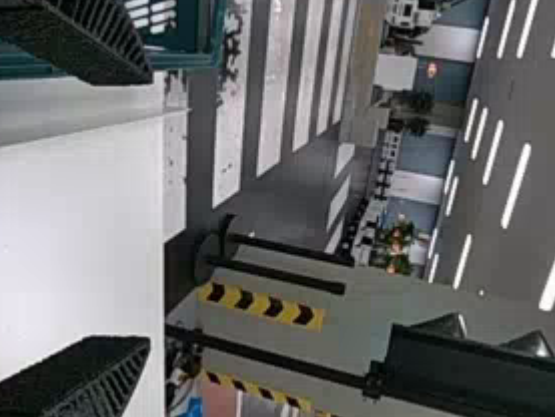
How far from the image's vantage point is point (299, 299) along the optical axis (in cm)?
277.3

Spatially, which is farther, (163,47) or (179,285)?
(179,285)

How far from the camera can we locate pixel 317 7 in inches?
156.27

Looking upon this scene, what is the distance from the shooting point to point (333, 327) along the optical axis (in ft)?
8.399

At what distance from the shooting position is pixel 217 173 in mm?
2689

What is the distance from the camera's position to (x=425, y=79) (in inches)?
544.86

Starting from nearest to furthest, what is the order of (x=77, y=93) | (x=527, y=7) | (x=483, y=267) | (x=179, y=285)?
(x=77, y=93), (x=179, y=285), (x=483, y=267), (x=527, y=7)

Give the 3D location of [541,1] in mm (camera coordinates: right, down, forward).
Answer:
(4271, -3361, 6638)

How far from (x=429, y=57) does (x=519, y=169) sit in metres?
9.010

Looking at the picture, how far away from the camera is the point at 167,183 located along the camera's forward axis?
2.165 meters

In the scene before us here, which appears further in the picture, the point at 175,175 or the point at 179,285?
the point at 179,285

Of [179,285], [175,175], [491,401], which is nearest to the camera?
[491,401]

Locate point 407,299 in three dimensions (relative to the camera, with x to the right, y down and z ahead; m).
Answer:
(0.875, 0.612, 2.843)

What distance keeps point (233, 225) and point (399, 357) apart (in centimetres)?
165.1

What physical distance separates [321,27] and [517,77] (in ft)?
16.058

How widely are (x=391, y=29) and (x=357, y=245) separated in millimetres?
4808

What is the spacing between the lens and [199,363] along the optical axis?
2.811m

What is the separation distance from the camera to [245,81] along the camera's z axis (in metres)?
2.794

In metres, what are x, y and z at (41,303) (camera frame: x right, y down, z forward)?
(-0.251, 0.102, 0.484)

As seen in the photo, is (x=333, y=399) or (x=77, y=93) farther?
(x=333, y=399)

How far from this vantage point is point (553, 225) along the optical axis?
4.247 meters

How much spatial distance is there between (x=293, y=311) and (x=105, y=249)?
211.2cm

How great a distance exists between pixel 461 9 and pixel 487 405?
560.63 inches
